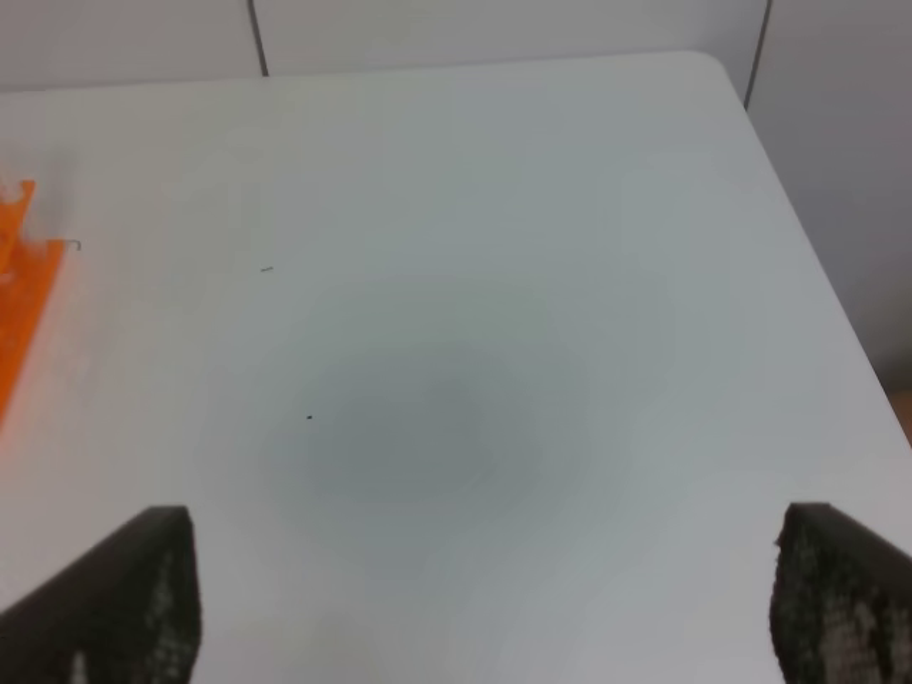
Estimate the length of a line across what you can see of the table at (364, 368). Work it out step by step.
Actual size ≈ 46.4 cm
Opposite edges: (26, 368), (871, 368)
Size in pixels = 871 - 26 = 845 px
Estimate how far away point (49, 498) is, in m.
0.431
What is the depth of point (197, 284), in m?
0.532
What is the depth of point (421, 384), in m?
0.472
